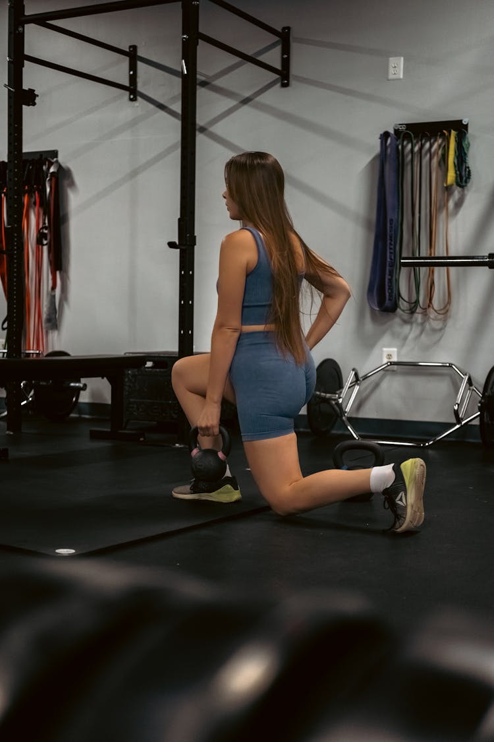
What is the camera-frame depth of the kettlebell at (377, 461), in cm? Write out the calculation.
Opposite edges: (358, 440), (358, 502)
True span parallel to the image plane ≈ 22.3 cm
Span in pixels = 502 − 440 = 62 px
Focal length ≈ 880 px
Distance = focal length × true span ÷ span in pixels = 880 × 22.3 ÷ 62 = 316.5 cm
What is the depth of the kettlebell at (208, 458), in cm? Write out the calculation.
Opposite edges: (220, 426), (220, 480)
True span parallel to the image plane ≈ 18.3 cm
Span in pixels = 480 − 426 = 54 px
Distance = focal length × true span ÷ span in pixels = 880 × 18.3 ÷ 54 = 298.2 cm
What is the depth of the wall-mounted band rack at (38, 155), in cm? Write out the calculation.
Opposite edges: (22, 154), (58, 154)
True span parallel to the image plane ≈ 26.0 cm
Span in pixels = 58 − 22 = 36 px
Distance = focal length × true span ÷ span in pixels = 880 × 26.0 ÷ 36 = 635.6 cm
